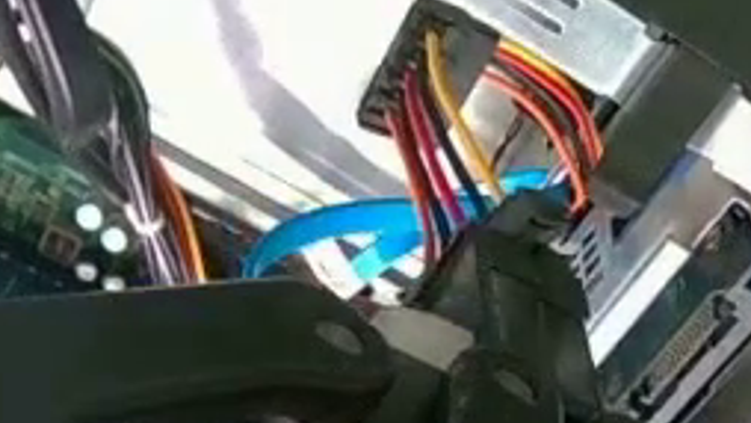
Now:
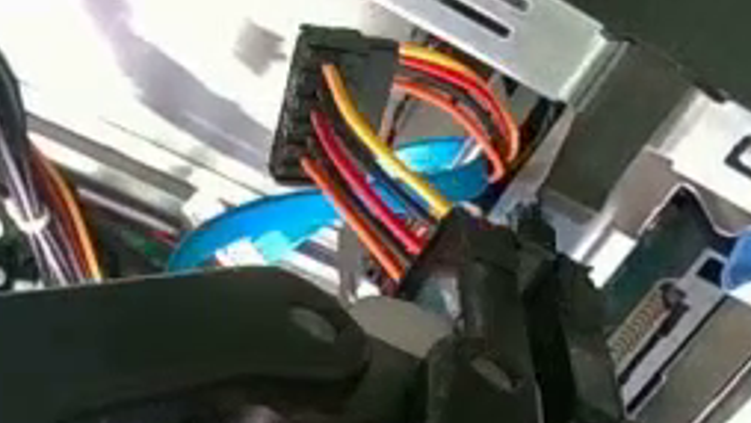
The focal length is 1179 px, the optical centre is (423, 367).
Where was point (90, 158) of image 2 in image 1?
[215, 186]
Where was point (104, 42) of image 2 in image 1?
[234, 76]
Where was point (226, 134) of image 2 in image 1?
[339, 171]
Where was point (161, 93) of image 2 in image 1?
[282, 127]
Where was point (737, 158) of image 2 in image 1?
out of view
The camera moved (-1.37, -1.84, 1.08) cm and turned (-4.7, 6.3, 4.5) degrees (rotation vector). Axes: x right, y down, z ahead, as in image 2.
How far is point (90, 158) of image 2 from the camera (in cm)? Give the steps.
Match in image 1: (215, 186)
Lens distortion: small
Corrected for the turn = (215, 186) rotated by (4.7, -6.3, -4.5) degrees = (55, 102)
Shift in y = 102 - 158 = -56 px
Pixels from centre = 102 - 367 = -265 px
Depth = (focal length * move down - pixels from centre * move ahead) / shift = (1179 * (-1.84) - (-265) * 1.08) / (-56) = (-2169.36 - (-286.2)) / (-56) = -1883.16 / (-56) = 33.6 cm
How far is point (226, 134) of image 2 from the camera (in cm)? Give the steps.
Match in image 1: (339, 171)
Lens distortion: small
Corrected for the turn = (339, 171) rotated by (4.7, -6.3, -4.5) degrees = (185, 79)
Shift in y = 79 - 134 = -55 px
Pixels from centre = 79 - 367 = -288 px
Depth = (focal length * move down - pixels from centre * move ahead) / shift = (1179 * (-1.84) - (-288) * 1.08) / (-55) = (-2169.36 - (-311.04)) / (-55) = -1858.32 / (-55) = 33.8 cm
